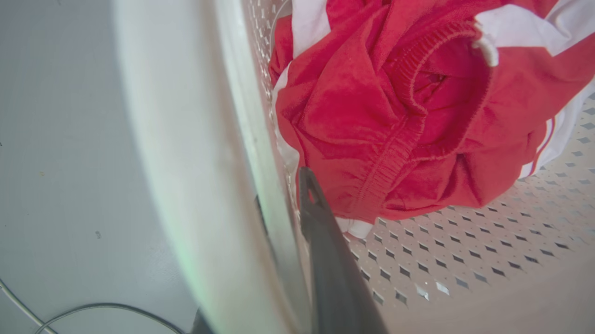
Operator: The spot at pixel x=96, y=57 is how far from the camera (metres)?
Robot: 0.378
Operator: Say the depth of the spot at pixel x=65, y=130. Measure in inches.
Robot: 14.6
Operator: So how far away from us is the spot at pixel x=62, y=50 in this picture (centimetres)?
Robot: 37.0
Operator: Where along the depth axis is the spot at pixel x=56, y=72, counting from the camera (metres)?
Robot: 0.371
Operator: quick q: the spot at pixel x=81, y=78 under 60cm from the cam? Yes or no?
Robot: yes
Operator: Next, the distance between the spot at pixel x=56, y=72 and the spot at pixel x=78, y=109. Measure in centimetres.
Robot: 8.1
